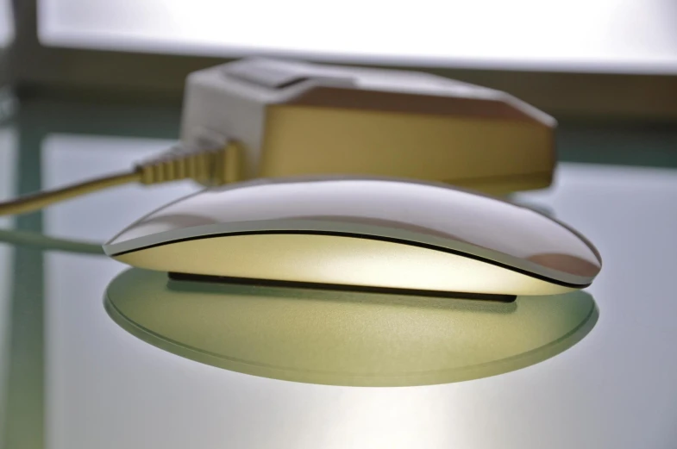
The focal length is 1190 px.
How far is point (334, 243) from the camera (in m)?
0.27
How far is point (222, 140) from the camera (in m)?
0.38
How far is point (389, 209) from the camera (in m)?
0.27
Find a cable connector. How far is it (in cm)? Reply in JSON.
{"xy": [194, 165], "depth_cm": 37.6}
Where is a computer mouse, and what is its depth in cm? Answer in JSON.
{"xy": [362, 239], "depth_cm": 26.6}
